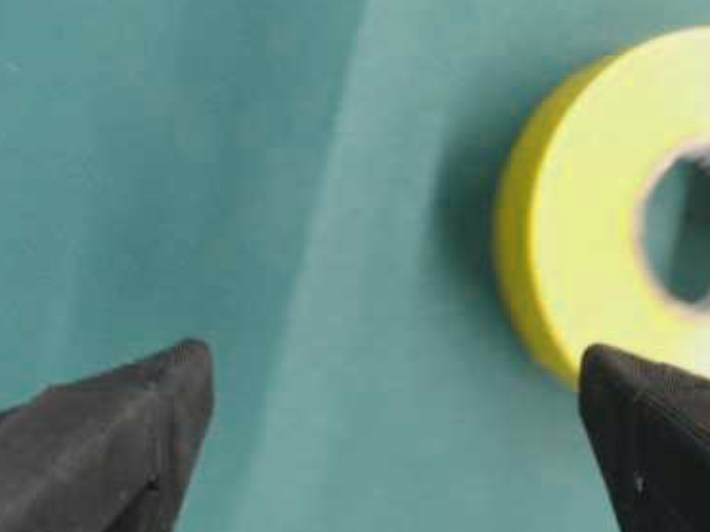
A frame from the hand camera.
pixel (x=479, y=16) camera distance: 236mm
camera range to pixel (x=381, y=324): 232mm
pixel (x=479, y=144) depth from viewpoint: 236mm
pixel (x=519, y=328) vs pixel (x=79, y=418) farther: Pixel (x=519, y=328)
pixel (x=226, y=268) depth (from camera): 224mm
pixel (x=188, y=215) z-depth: 222mm
